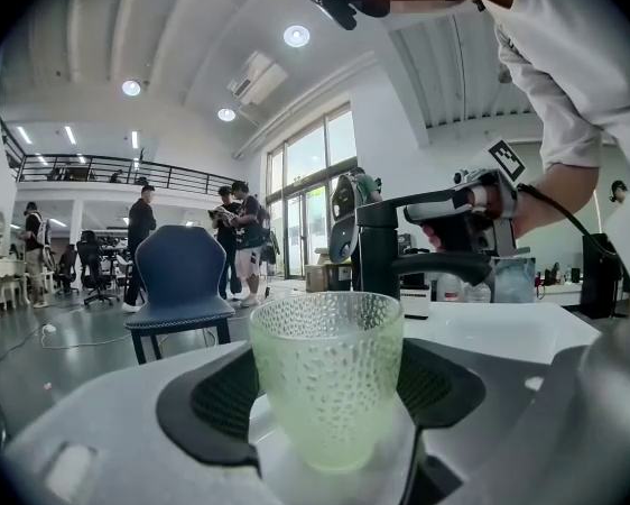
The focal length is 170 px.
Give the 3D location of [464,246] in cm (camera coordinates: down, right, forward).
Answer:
(-1.1, 20.3, 18.4)

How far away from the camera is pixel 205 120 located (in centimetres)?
448.7

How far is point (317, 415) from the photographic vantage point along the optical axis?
0.184 ft

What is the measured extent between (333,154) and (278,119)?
211.4 centimetres

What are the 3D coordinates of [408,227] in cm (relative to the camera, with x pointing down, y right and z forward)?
(-42.5, 152.1, 253.4)

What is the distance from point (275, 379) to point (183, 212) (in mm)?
6850

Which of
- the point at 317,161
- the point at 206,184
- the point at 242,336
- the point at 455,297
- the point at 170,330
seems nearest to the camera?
the point at 170,330

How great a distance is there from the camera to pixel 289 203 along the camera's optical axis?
4.798 m

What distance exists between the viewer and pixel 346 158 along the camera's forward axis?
11.481 feet

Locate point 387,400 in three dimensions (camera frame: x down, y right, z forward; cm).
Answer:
(6.9, 3.4, 6.0)

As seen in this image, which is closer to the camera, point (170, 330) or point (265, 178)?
point (170, 330)

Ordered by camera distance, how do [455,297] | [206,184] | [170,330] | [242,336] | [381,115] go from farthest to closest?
1. [206,184]
2. [381,115]
3. [455,297]
4. [242,336]
5. [170,330]

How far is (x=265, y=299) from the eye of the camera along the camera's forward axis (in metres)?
2.441

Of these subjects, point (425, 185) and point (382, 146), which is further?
point (382, 146)

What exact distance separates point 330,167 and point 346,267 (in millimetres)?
2526

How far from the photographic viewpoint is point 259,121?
4572 mm

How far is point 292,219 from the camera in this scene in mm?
4736

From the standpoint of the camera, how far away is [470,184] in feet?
0.481

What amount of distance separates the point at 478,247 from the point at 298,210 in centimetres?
456.3

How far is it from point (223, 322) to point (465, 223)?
66.9 centimetres

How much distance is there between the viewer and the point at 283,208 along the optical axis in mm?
4818

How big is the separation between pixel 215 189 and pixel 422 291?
6459mm

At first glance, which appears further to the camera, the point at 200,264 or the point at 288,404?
the point at 200,264
